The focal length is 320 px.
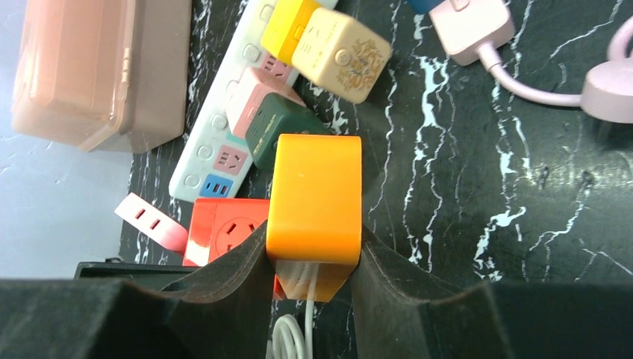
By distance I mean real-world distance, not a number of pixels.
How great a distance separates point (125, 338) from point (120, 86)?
0.538 metres

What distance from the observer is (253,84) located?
0.305m

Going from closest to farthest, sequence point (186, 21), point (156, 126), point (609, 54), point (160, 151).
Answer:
point (609, 54) < point (156, 126) < point (186, 21) < point (160, 151)

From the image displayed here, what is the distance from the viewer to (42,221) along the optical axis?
662 millimetres

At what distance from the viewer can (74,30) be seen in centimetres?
44.8

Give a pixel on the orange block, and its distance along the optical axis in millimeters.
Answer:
[315,188], 112 millimeters

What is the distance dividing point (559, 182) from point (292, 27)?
23.6 centimetres

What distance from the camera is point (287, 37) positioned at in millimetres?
285

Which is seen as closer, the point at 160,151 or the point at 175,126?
the point at 175,126

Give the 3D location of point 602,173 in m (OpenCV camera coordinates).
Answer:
(0.170, -0.006, 0.190)

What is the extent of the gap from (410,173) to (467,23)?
11.8 cm

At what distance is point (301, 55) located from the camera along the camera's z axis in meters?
0.277

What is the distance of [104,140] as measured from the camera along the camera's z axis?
1.731 feet

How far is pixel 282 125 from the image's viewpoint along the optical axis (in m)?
0.265

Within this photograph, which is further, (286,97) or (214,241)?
(286,97)

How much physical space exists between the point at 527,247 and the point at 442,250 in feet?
0.188

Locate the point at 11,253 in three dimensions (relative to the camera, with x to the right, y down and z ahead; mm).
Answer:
(-605, 140, 634)

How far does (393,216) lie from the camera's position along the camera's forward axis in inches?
11.04
